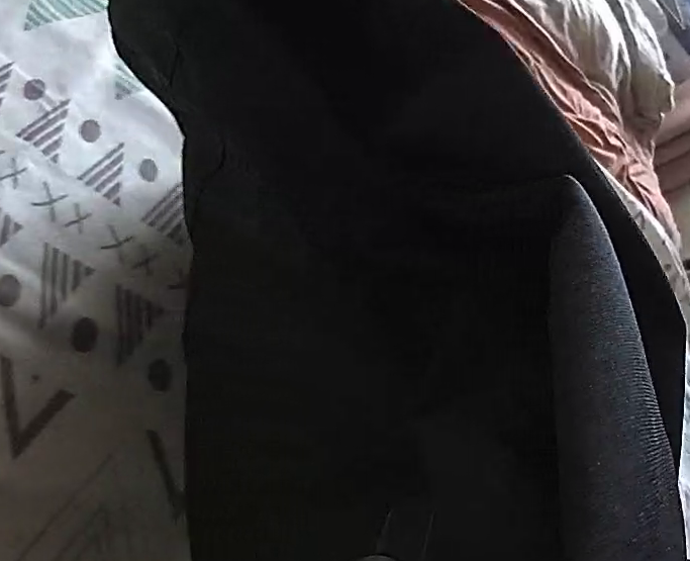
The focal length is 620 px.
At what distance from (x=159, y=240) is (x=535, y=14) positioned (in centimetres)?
79.3

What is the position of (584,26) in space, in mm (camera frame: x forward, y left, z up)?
(985, -403, 459)

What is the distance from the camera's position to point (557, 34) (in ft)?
3.09

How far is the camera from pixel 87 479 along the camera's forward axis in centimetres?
24.5

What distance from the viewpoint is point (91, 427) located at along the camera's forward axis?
260 millimetres

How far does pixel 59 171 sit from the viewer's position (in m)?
0.32

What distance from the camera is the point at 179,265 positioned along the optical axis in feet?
1.11

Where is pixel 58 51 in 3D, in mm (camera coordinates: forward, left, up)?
(344, 188, 138)

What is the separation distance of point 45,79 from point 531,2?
0.81 metres

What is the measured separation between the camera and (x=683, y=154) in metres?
1.58

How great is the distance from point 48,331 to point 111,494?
0.257 ft

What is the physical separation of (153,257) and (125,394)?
0.268 feet

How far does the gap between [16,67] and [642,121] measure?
48.87 inches

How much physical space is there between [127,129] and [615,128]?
0.93m

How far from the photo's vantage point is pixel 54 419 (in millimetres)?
249

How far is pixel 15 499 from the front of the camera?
21.8cm

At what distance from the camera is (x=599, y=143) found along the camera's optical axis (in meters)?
0.95

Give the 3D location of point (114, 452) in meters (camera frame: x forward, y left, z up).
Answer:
(0.262, 0.108, -0.074)
